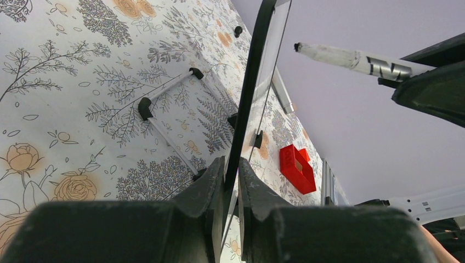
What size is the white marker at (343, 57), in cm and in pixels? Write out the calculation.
Physical size ≈ 6.3 cm
Edges: (294, 47), (418, 74)
Size in the image = √((418 − 294)² + (74 − 47)²) = 127 px
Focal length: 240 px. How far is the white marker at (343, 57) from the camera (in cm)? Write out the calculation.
Depth = focal length × physical size ÷ size in the image = 240 × 6.3 ÷ 127 = 11.9 cm
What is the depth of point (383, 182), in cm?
81.2
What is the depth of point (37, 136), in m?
0.162
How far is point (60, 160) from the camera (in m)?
0.168
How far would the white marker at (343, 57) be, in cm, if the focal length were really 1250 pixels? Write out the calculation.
Depth = focal length × physical size ÷ size in the image = 1250 × 6.3 ÷ 127 = 62.0 cm
